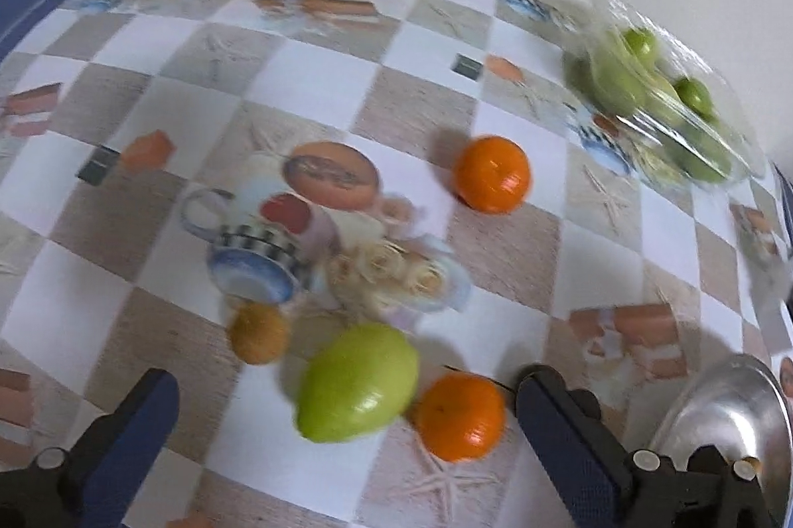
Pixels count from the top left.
<question>Is the width of the small yellow-brown fruit near (257,335) above 2.3 inches?</question>
<answer>No</answer>
<question>What's the range from the camera to the green fruit near (357,386)? Roughly is fine.</question>
<answer>Approx. 5 inches</answer>
<question>Measure how far the small yellow-brown fruit near (257,335) and the green fruit near (357,386) are from each other. Roughly is fine.</question>
<answer>Approx. 2 inches</answer>
